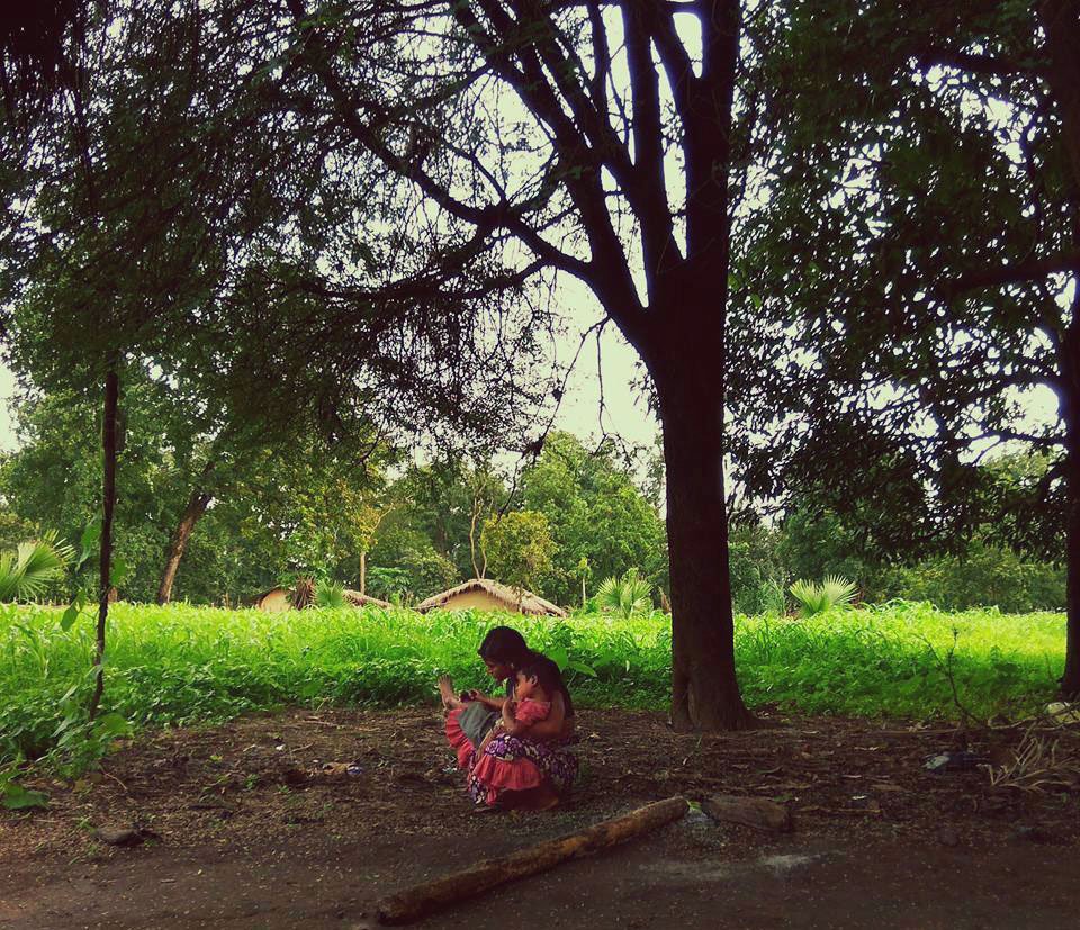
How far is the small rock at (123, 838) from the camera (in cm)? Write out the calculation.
Edge pixels: (96, 837), (159, 837)
Physical size ≈ 31.9 cm
Size in the image = 159 - 96 = 63 px
Focal length ≈ 1000 px
Depth = focal length · physical size / size in the image = 1000 · 31.9 / 63 = 506.3 cm
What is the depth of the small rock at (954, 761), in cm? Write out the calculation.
Edge pixels: (924, 763), (984, 760)
Physical size ≈ 36.8 cm
Size in the image = √((984 - 924)² + (763 - 760)²) = 60 px
Depth = focal length · physical size / size in the image = 1000 · 36.8 / 60 = 613.3 cm
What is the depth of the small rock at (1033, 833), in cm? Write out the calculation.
Edge pixels: (1013, 834), (1059, 834)
Physical size ≈ 22.0 cm
Size in the image = 1059 - 1013 = 46 px
Depth = focal length · physical size / size in the image = 1000 · 22.0 / 46 = 478.3 cm
